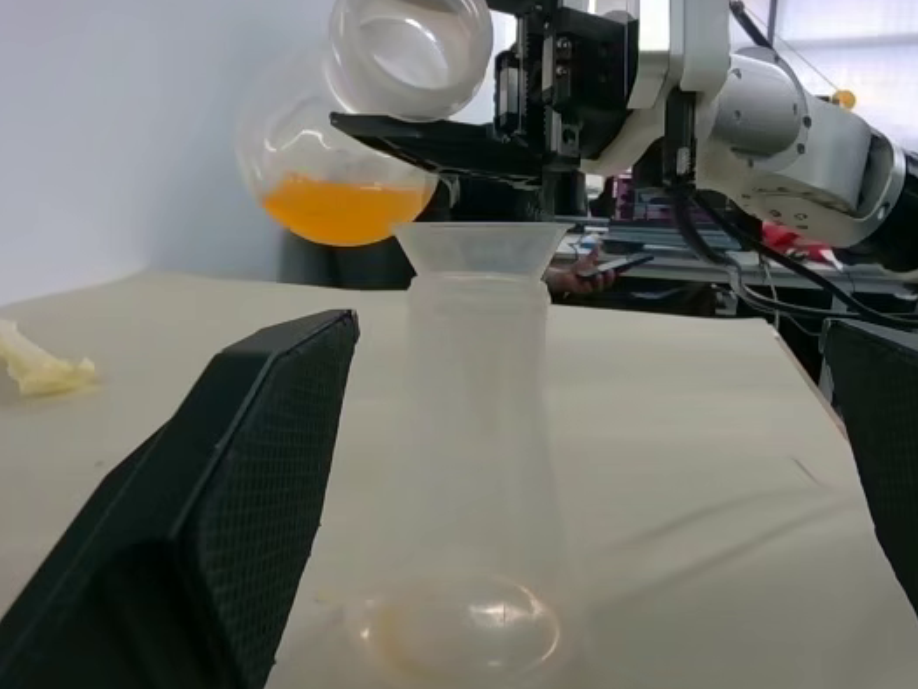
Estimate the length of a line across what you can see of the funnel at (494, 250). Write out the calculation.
Actual span ≈ 4.2 cm
Opposite edges: (404, 250), (553, 250)
Apparent span = 553 - 404 = 149 px
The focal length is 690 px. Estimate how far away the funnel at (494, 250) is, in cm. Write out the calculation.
Depth = focal length × actual span / apparent span = 690 × 4.2 / 149 = 19.4 cm
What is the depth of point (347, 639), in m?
0.236
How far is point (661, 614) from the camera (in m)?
0.264
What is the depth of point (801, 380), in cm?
59.0
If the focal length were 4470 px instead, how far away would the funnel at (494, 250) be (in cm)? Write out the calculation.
Depth = focal length × actual span / apparent span = 4470 × 4.2 / 149 = 126.0 cm
